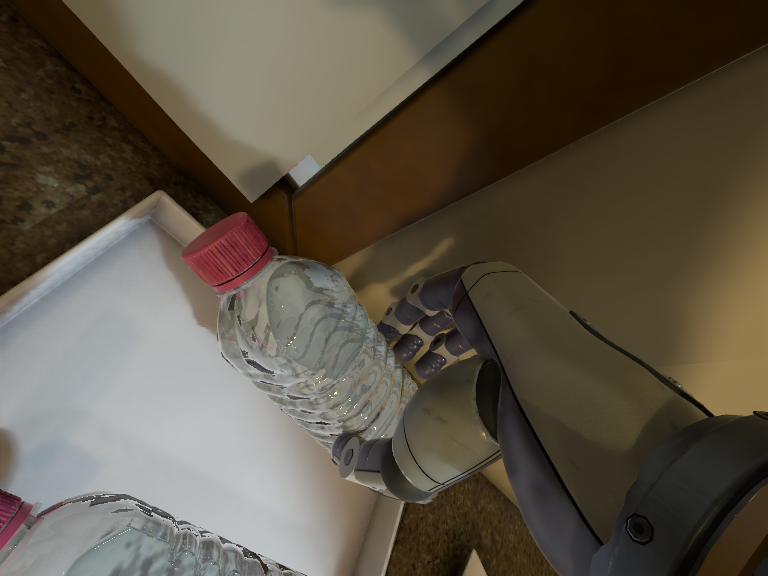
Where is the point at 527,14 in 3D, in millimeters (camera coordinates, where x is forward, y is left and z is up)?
(113, -47, 90)

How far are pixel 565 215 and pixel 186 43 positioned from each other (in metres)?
0.20

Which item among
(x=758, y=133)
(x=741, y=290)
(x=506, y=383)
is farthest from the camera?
(x=741, y=290)

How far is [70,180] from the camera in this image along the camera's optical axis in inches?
7.34

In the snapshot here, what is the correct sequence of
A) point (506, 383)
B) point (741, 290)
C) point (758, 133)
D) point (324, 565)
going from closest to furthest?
point (506, 383) < point (758, 133) < point (741, 290) < point (324, 565)

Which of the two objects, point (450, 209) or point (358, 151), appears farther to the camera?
point (450, 209)

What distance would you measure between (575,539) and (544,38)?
0.465 ft

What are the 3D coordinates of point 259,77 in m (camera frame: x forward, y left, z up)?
(0.157, 0.057, 0.097)

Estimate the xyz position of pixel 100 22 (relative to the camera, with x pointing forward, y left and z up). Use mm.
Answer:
(165, 137, 129)

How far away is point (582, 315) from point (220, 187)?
0.806ft

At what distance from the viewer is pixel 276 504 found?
0.701 ft

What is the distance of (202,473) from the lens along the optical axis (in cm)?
19.0

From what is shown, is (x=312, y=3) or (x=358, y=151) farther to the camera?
(x=358, y=151)

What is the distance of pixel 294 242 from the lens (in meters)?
0.24

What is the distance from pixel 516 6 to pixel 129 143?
22.6 centimetres

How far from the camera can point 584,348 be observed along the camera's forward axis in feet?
0.27

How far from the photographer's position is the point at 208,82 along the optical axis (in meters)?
0.17

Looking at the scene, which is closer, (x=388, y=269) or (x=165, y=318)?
(x=165, y=318)

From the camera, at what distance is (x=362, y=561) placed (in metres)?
0.24

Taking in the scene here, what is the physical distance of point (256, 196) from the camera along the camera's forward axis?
0.21 m

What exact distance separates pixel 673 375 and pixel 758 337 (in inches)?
1.97

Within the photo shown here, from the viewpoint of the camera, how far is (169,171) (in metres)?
0.23

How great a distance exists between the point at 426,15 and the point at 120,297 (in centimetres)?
19.8
